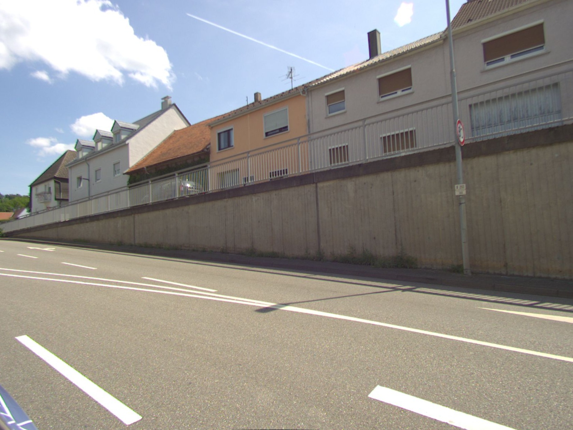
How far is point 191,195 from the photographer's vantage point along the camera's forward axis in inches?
731

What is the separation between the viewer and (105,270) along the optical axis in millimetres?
11223

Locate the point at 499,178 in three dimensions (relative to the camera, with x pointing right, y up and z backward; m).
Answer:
(4.79, 0.81, -8.15)

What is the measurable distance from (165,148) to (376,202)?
2799 cm

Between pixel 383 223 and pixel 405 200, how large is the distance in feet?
2.86

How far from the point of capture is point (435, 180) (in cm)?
902

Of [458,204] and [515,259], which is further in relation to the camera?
[458,204]

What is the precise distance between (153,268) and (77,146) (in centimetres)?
3542

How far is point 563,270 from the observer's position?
738 centimetres

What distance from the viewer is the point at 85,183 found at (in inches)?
1520

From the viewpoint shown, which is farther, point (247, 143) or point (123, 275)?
point (247, 143)

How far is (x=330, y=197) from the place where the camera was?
11.0 m

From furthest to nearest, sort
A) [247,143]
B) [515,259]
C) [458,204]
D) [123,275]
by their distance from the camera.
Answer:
[247,143] > [123,275] > [458,204] > [515,259]

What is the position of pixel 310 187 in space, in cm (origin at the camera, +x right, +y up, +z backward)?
(76, 84, -1149)

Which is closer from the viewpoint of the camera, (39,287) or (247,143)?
(39,287)

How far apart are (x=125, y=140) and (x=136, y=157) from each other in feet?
6.76

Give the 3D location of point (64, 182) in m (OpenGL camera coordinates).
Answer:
(-27.83, 3.91, -44.15)

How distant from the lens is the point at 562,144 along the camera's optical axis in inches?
293

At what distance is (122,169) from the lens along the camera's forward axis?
110 ft

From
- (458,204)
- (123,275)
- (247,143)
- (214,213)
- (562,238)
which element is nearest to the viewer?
(562,238)

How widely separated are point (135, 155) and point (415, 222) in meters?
30.6

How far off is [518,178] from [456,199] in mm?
1320

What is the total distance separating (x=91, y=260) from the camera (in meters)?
14.3
